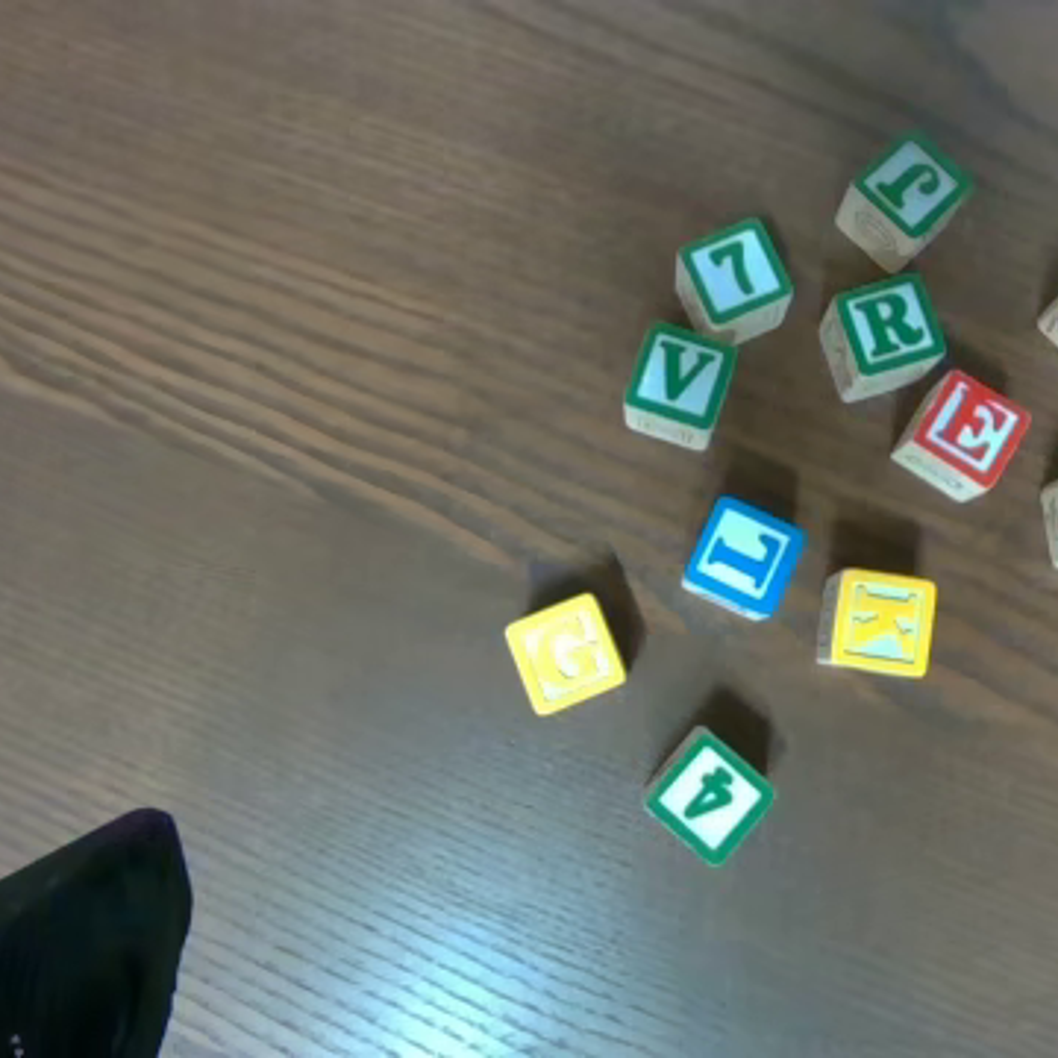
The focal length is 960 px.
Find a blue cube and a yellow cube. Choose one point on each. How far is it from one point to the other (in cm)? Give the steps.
Blue cube: pixel (739, 571), depth ~ 29.9 cm
Yellow cube: pixel (562, 648), depth ~ 29.7 cm
Gap across the image ~ 6.0 cm
Depth gap = 29.9 - 29.7 = 0.2 cm
Total distance = sqrt(gap across the image**2 + depth gap**2) = sqrt(6.0**2 + 0.2**2) = 6.0 cm
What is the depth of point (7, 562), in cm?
33.2
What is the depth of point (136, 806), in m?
0.320
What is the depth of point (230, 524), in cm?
33.4
